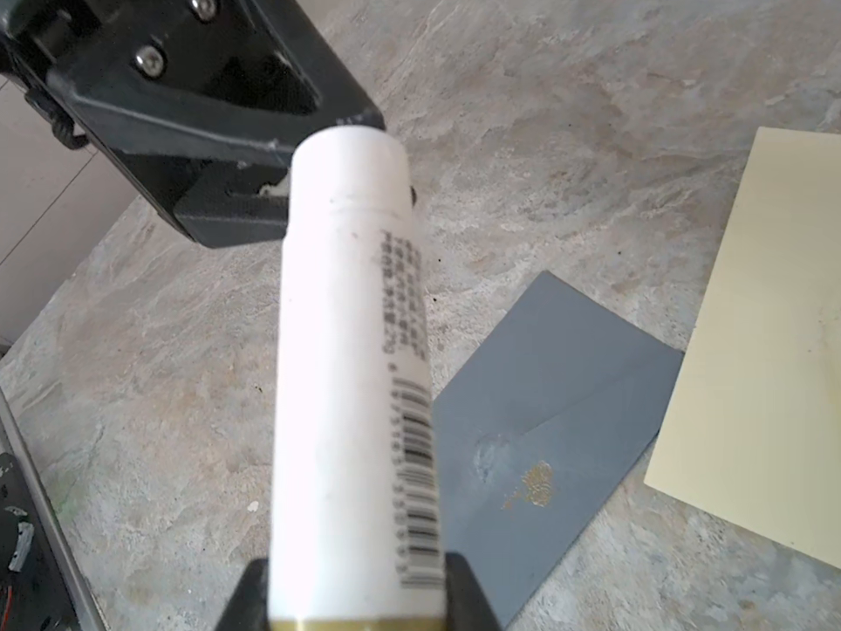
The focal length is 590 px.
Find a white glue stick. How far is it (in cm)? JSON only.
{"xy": [350, 371], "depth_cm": 8.4}
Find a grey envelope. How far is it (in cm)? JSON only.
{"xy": [539, 417], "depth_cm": 34.4}
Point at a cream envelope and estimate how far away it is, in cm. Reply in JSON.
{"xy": [830, 371], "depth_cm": 28.5}
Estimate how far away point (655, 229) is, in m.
0.371
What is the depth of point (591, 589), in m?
0.291
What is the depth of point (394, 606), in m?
0.072
